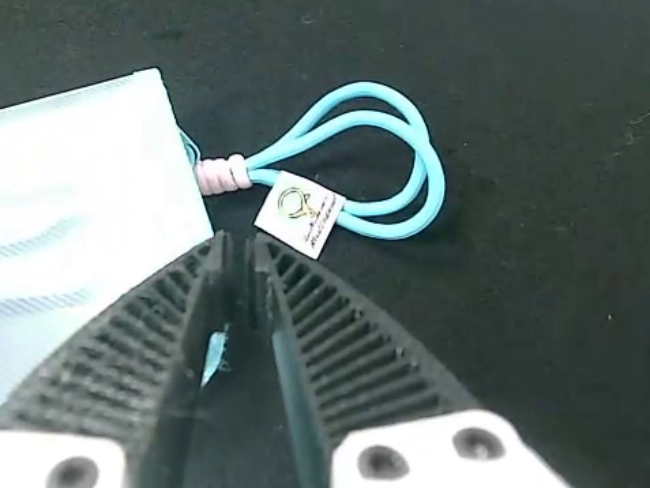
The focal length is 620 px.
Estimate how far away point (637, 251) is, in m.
0.23
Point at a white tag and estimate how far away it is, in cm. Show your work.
Pixel: (299, 213)
Edge pixels: (267, 196), (330, 228)
Span in the image = √((330 − 267)² + (228 − 196)²) = 71 px
Actual span ≈ 2.8 cm
Depth = focal length × actual span ÷ span in the image = 620 × 2.8 ÷ 71 = 24.5 cm
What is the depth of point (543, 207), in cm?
24.4
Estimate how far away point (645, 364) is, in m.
0.21
